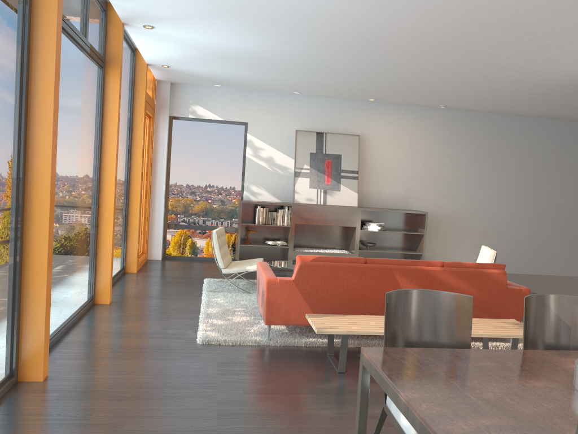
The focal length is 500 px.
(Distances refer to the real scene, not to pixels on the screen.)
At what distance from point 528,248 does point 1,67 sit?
32.2 ft

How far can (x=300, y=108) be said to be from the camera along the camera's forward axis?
9.27m

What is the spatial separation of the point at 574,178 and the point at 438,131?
307 centimetres

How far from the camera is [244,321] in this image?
5228 mm

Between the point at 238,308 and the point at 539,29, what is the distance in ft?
14.0

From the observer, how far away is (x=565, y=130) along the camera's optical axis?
33.0 ft

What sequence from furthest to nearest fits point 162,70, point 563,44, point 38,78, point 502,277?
point 162,70 > point 563,44 > point 502,277 > point 38,78

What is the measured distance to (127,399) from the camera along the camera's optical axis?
10.8 feet

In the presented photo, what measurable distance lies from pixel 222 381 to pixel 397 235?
6.41 m

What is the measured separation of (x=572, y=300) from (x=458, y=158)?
7354 mm

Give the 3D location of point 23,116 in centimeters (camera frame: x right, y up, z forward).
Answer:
(-176, 64, 332)

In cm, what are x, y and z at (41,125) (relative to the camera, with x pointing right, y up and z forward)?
(-168, 59, 339)

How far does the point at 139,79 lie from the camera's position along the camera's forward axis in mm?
7450

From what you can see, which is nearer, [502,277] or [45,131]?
[45,131]

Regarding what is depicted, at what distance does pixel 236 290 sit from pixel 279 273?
1784 mm

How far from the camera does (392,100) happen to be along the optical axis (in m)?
9.19

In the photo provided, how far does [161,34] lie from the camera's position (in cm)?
587

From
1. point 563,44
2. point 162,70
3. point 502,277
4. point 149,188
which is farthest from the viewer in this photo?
point 149,188

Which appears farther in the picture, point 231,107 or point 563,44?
point 231,107

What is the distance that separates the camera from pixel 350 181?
9.19 m

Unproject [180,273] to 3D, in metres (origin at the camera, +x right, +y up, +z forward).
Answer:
(-1.70, -0.95, 7.82)

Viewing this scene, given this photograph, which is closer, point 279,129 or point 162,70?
point 162,70

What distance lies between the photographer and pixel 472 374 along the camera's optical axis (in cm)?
217
